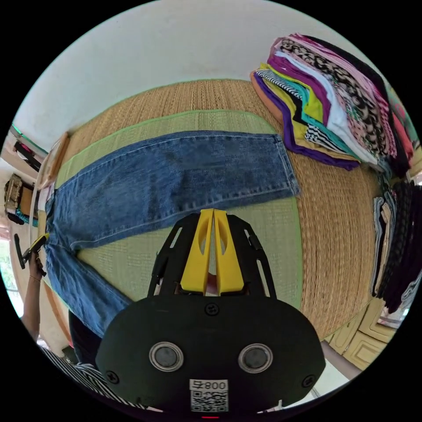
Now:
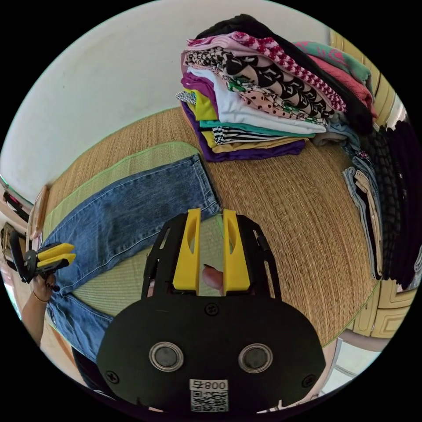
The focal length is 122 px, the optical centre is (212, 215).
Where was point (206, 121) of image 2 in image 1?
[310, 118]
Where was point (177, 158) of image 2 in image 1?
[256, 130]
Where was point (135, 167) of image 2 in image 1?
[205, 124]
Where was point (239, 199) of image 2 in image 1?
[310, 194]
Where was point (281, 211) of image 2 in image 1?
[334, 214]
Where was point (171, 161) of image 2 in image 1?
[251, 132]
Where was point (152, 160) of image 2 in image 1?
[227, 122]
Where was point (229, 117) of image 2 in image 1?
[334, 128]
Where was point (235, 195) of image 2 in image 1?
[307, 189]
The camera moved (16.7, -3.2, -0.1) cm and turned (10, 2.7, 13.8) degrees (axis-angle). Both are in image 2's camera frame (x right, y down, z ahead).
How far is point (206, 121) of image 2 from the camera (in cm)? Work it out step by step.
In image 1: (310, 118)
Lens distortion: too large to triangulate
Depth by eye ~ 22.1 cm
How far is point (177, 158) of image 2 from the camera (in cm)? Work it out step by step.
In image 1: (256, 130)
Lens distortion: too large to triangulate
Depth by eye ~ 34.4 cm
